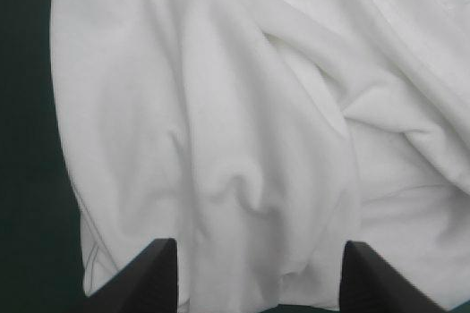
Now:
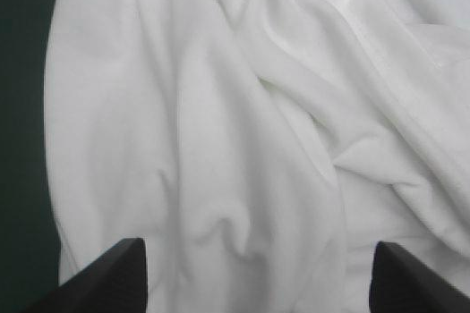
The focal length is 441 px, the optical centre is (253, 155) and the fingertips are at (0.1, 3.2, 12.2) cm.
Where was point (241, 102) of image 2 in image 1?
[247, 58]
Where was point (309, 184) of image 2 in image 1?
[319, 135]
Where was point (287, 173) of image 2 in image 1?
[297, 127]
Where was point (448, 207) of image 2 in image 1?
[461, 151]
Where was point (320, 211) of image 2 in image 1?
[332, 162]
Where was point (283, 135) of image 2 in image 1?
[291, 88]
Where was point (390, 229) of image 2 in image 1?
[404, 179]
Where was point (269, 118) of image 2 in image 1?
[275, 72]
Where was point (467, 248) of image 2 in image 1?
out of view
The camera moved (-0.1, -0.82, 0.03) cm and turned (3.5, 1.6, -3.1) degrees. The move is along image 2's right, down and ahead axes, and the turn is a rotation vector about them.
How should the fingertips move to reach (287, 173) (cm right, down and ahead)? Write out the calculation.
In image 1: (297, 127)
Lens distortion: small
With the camera's turn undone = (297, 127) rotated by (-3.5, -1.6, 3.1) degrees = (285, 156)
Disparity in y = 156 - 173 = -17 px
Pixels from centre = 156 - 155 = 1 px
Depth = (focal length * move down - pixels from centre * move ahead) / disparity = (441 * (-0.82) - 1 * 0.03) / (-17) = (-361.62 - 0.03) / (-17) = -361.65 / (-17) = 21.3 cm
Right of the camera = (x - centre x) * depth / focal length = (287 - 253) * 21.3 / 441 = 1.6 cm
Down from the camera = (y - centre y) * depth / focal length = (173 - 155) * 21.3 / 441 = 0.9 cm
Offset = (right, down, depth) - fingertips = (1.6, 0.9, 21.3) - (0.1, 3.2, 12.2) = (1.5, -2.3, 9.1) cm
Would closing now pinch that exact spot? no
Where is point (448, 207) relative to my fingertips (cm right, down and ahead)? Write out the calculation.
In image 1: (461, 151)
Lens distortion: small
With the camera's turn undone = (461, 151) rotated by (-3.5, -1.6, 3.1) degrees = (446, 189)
Disparity in y = 189 - 207 = -18 px
Pixels from centre = 189 - 155 = 34 px
Depth = (focal length * move down - pixels from centre * move ahead) / disparity = (441 * (-0.82) - 34 * 0.03) / (-18) = (-361.62 - 1.02) / (-18) = -362.64 / (-18) = 20.1 cm
Right of the camera: about 8.8 cm
Down from the camera: about 2.3 cm
Offset = (right, down, depth) - fingertips = (8.8, 2.3, 20.1) - (0.1, 3.2, 12.2) = (8.7, -0.9, 7.9) cm
Would closing now pinch that exact spot? no
